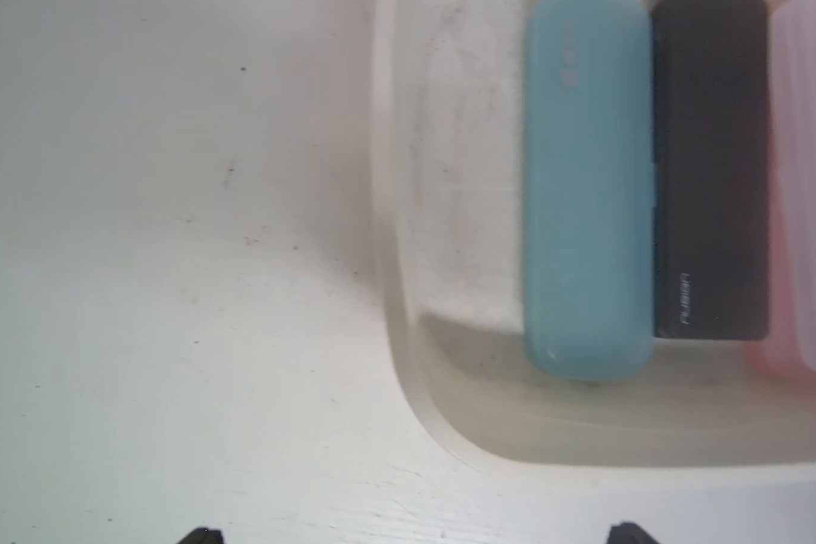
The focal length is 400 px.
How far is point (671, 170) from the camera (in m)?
0.239
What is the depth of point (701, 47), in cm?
24.2
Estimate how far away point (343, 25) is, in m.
0.235
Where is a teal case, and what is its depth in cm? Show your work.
Location: (587, 42)
Edge pixels: (524, 181), (652, 182)
Size in pixels = √((652 - 524)² + (182 - 181)²) = 128 px
True size ≈ 7.9 cm
Distance = focal length × true size / size in pixels = 400 × 7.9 / 128 = 24.7 cm
